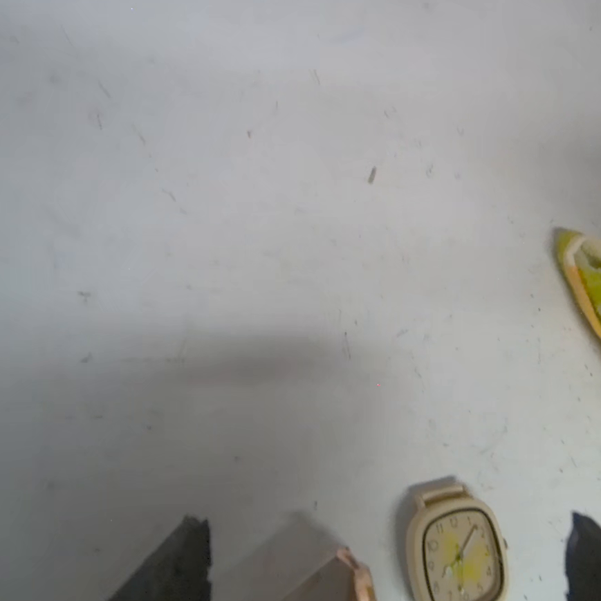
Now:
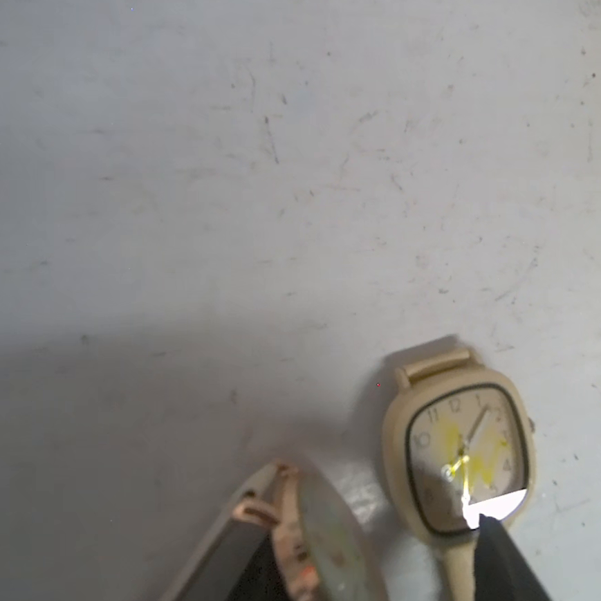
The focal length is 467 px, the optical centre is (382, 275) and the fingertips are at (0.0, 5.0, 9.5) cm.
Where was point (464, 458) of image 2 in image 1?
[460, 562]
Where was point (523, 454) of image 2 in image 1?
[500, 564]
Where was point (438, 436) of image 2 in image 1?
[442, 543]
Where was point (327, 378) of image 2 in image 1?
[372, 497]
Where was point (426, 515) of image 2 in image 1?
out of view
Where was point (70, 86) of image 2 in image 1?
[248, 314]
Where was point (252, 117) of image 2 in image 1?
[338, 332]
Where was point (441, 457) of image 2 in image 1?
[445, 559]
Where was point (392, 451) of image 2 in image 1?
[412, 551]
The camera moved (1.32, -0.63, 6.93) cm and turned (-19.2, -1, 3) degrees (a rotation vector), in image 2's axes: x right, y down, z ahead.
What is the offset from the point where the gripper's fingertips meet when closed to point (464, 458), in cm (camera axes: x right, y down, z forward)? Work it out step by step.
Match in image 1: (460, 562)
Lens distortion: small, but non-square pixels can throw off triangulation
Depth ≈ 10.1 cm
Right of the camera ≈ 1.8 cm
Down from the camera ≈ 3.7 cm
From the fingertips = (right, down, depth) − fingertips = (1.8, 3.7, 10.1) − (0.0, 5.0, 9.5) = (1.8, -1.3, 0.6) cm
Is that point where the fingertips would close? maybe
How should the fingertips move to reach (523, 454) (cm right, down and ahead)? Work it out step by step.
Match in image 1: (500, 564)
Lens distortion: small, but non-square pixels can throw off triangulation
Depth ≈ 10.5 cm
Right of the camera ≈ 3.2 cm
Down from the camera ≈ 3.8 cm
From the fingertips = (right, down, depth) − fingertips = (3.2, 3.8, 10.5) − (0.0, 5.0, 9.5) = (3.2, -1.2, 1.0) cm
Is that point where the fingertips would close? maybe
